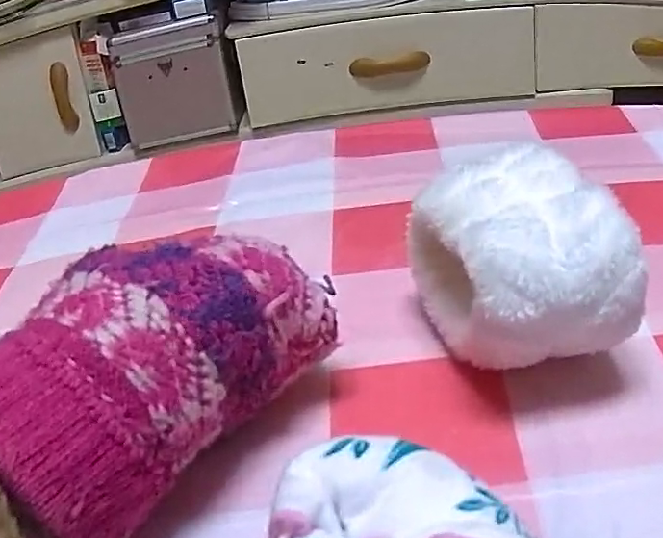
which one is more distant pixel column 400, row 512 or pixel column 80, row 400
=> As for pixel column 400, row 512 and pixel column 80, row 400, the farther away is pixel column 80, row 400.
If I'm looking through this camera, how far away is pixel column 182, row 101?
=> From the lens, pixel column 182, row 101 is about 126.5 centimetres away.
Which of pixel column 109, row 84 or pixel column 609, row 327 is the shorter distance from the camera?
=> Of pixel column 109, row 84 and pixel column 609, row 327, the shallower in depth is pixel column 609, row 327.
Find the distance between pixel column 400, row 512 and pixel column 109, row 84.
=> The distance of pixel column 400, row 512 from pixel column 109, row 84 is about 129.5 centimetres.
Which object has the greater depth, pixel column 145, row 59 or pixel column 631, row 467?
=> Of pixel column 145, row 59 and pixel column 631, row 467, the one with the larger depth is pixel column 145, row 59.
